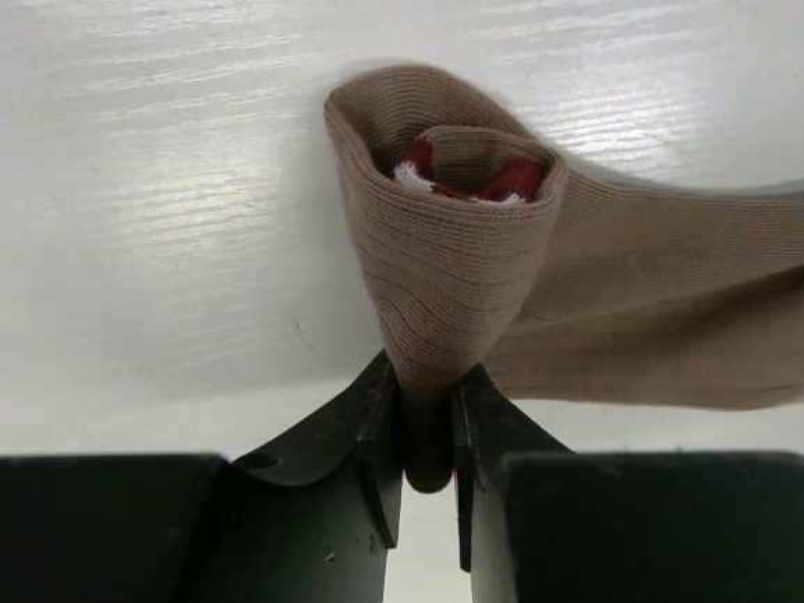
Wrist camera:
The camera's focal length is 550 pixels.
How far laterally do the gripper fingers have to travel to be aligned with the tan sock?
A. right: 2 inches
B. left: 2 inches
A.
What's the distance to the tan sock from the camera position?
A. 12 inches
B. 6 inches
B.
